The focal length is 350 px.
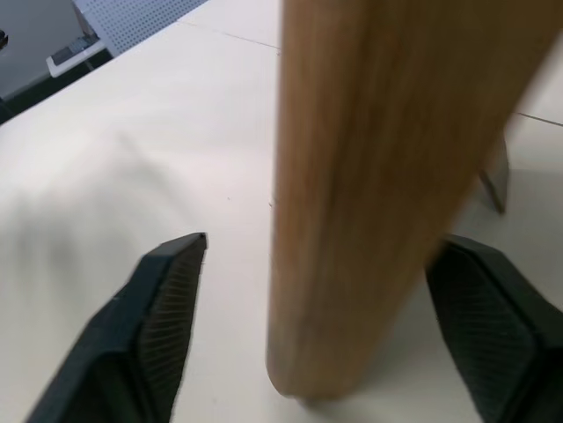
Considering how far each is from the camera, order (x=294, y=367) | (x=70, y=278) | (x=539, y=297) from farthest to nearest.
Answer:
(x=70, y=278), (x=294, y=367), (x=539, y=297)

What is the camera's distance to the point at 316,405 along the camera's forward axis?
0.12 m

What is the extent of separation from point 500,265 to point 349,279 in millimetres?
31

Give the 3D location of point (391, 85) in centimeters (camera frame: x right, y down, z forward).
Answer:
(1.9, -2.1, 5.7)

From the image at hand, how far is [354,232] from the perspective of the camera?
0.07 m

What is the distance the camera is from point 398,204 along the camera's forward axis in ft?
0.22

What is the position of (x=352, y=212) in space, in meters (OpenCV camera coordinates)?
(0.014, 0.000, 0.066)

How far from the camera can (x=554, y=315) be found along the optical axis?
0.06 metres

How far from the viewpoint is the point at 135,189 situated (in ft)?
0.91

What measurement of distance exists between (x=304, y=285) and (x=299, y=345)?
0.03 meters

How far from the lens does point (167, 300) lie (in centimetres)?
6.9

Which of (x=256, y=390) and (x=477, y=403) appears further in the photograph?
(x=256, y=390)

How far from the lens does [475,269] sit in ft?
0.23

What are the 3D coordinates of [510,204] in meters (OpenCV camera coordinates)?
(0.101, -0.003, 0.149)

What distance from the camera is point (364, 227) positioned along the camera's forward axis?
0.224ft

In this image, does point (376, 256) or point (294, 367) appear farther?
point (294, 367)

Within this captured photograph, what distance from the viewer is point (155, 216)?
24.3cm

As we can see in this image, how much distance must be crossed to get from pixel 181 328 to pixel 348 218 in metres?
0.04

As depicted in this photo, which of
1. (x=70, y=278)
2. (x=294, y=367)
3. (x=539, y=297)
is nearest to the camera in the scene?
(x=539, y=297)

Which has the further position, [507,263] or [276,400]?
[276,400]

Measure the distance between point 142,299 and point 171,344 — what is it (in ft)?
0.04
